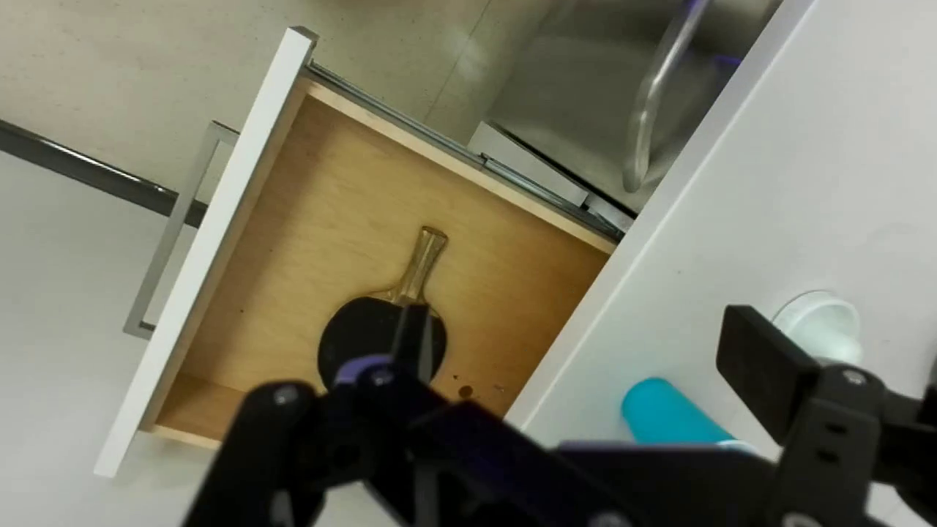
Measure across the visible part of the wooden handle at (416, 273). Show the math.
Actual size ≈ 9.8 cm
Endpoints: (405, 304), (434, 228)
Size in the image = √((434 - 405)² + (304 - 228)²) = 81 px
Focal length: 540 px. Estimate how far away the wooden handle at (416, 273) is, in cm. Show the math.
Depth = focal length · actual size / size in the image = 540 · 9.8 / 81 = 65.3 cm
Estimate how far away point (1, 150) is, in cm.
107.4
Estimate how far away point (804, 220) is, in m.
0.530
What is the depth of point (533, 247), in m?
0.663
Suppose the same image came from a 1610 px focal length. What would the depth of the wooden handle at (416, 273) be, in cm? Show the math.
Depth = focal length · actual size / size in the image = 1610 · 9.8 / 81 = 194.8 cm
